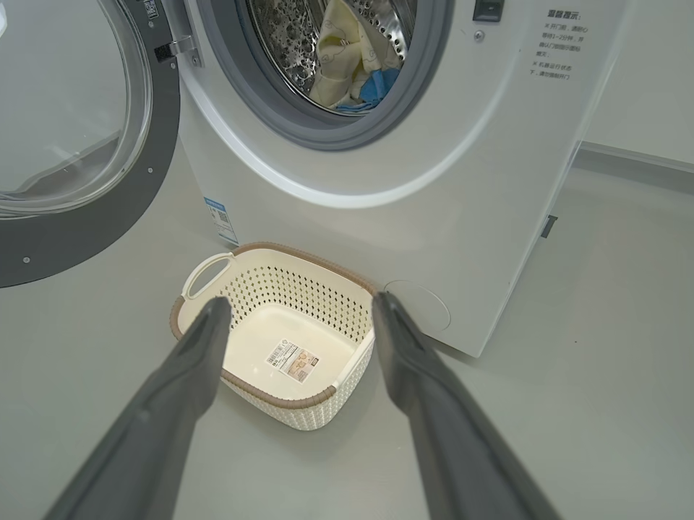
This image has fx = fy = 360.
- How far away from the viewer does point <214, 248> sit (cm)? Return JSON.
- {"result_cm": 81.1}
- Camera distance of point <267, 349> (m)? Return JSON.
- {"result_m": 0.610}
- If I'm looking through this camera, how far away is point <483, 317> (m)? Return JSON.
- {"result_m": 0.501}
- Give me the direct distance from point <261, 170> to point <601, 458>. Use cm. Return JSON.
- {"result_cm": 62.0}
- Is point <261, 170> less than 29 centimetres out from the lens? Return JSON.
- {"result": false}
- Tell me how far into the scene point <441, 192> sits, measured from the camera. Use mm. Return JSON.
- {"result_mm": 410}
